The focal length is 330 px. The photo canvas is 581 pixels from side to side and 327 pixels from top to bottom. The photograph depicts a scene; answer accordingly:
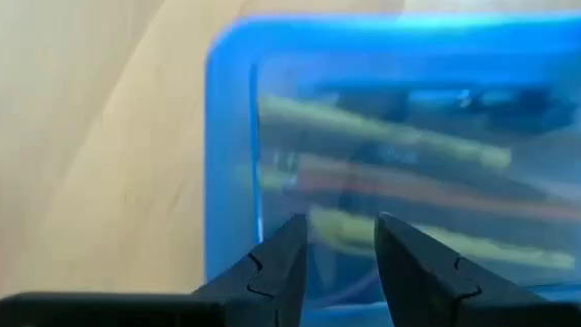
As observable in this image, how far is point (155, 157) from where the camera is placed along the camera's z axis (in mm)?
180

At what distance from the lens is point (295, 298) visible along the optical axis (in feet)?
0.278

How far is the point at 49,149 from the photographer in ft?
0.588

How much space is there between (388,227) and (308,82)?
0.409 feet

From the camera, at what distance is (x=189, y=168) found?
179 mm

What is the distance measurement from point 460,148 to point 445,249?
134 mm

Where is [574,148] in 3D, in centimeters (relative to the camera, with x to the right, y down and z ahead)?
(17.1, -0.9, 19.3)

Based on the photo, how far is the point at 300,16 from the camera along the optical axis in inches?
8.41

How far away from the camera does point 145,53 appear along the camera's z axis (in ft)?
0.654

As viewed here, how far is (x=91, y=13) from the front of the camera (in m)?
0.206

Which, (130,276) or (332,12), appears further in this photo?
(332,12)

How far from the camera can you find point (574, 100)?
0.653ft

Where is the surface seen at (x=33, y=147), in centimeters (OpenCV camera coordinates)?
(-13.7, -0.8, 17.9)

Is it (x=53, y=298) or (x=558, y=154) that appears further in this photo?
(x=558, y=154)

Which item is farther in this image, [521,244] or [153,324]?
[521,244]

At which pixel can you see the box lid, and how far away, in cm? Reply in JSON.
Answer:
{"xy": [276, 187], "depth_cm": 17.8}

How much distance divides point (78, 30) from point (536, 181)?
0.938 ft

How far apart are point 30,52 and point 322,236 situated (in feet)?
0.649
